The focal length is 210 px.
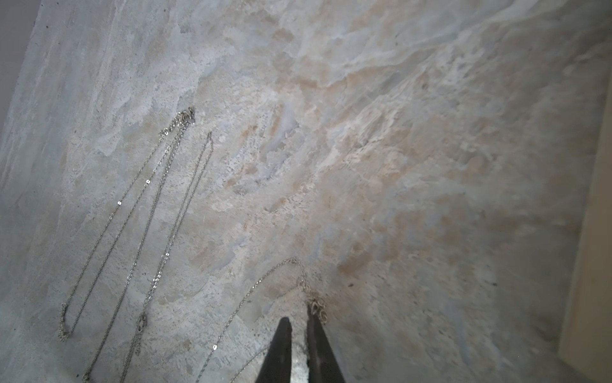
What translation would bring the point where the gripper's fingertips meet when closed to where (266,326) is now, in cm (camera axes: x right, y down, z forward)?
(-1.7, 1.3, 2.4)

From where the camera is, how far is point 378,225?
103mm

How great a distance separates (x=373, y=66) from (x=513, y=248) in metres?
0.100

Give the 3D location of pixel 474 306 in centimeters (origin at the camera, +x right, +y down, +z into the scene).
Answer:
(7.1, 3.8, 8.5)

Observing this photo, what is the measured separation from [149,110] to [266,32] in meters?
0.122

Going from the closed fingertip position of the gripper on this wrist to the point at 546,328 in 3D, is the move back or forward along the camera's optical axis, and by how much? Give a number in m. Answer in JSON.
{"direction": "back", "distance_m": 0.018}

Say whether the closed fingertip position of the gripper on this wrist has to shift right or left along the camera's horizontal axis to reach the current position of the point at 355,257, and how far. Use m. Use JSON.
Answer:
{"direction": "right", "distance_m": 0.028}

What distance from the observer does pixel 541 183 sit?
0.271 feet

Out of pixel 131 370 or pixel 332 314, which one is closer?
pixel 332 314

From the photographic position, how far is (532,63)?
0.089 metres

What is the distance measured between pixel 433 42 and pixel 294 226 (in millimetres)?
111

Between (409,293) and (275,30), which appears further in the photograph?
(275,30)

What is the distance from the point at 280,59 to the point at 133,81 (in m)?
0.162

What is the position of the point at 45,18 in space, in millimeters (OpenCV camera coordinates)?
(-377, -260, 323)

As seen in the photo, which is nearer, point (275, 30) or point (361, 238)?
point (361, 238)

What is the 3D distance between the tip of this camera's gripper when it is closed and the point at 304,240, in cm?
3.9

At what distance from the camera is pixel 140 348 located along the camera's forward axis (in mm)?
156

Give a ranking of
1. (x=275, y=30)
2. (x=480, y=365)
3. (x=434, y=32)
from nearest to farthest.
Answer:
(x=480, y=365) < (x=434, y=32) < (x=275, y=30)

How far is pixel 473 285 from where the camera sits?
0.283ft

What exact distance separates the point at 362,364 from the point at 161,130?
20.6 cm

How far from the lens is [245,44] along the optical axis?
0.154 m

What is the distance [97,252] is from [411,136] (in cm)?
26.1

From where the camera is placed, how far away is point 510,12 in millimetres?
94

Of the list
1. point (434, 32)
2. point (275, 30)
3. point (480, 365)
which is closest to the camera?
point (480, 365)

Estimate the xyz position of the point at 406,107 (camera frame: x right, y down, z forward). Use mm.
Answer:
(54, -44, 106)

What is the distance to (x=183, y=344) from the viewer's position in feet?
0.462

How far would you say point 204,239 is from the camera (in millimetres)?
146
